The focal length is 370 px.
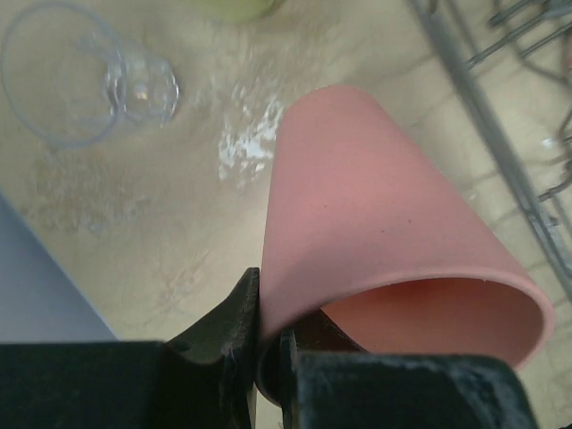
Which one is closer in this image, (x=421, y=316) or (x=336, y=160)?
(x=336, y=160)

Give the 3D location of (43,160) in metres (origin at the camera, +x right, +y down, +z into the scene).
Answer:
(-0.221, -0.049, 0.337)

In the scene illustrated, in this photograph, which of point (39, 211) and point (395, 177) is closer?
point (395, 177)

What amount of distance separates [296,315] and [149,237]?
0.922 ft

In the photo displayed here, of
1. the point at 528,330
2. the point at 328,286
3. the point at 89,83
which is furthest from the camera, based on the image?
the point at 89,83

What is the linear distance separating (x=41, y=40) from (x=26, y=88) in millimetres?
44

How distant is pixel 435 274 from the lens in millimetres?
77

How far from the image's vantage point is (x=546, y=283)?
286 millimetres

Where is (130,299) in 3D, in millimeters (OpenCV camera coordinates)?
(-148, 81, 354)

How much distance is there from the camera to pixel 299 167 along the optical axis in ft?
0.446

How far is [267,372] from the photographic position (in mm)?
42

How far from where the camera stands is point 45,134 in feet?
1.085

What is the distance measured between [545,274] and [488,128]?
145 millimetres

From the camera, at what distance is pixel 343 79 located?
0.279 meters

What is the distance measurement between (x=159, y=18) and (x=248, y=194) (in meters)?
0.156

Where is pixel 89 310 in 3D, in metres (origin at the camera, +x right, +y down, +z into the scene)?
(-0.195, 0.095, 0.367)

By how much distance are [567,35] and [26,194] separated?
46.1 centimetres

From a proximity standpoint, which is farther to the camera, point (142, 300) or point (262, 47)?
point (142, 300)

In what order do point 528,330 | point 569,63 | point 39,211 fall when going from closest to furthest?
point 528,330 < point 569,63 < point 39,211

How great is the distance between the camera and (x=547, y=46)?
25.0cm

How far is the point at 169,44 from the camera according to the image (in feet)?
0.968

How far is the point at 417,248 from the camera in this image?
0.083 m

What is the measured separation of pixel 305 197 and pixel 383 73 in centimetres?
19.7
